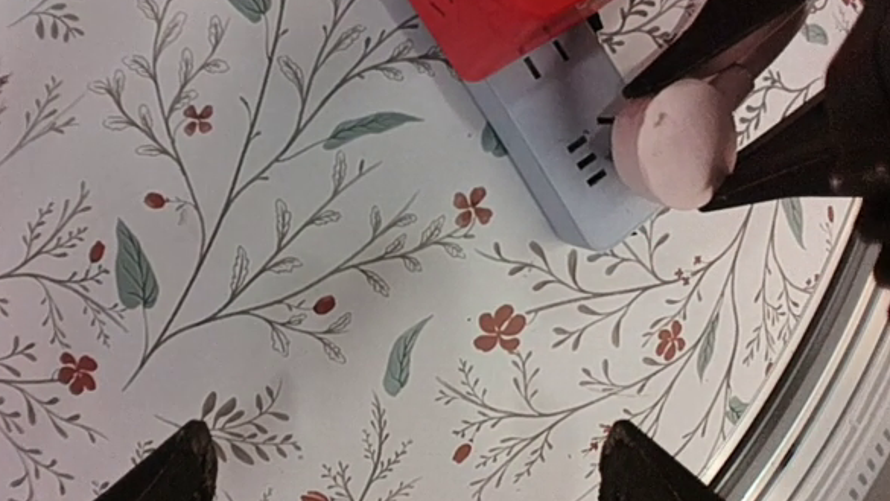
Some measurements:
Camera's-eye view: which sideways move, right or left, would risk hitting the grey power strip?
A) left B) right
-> B)
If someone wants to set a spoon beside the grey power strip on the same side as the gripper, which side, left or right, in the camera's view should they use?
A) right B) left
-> B)
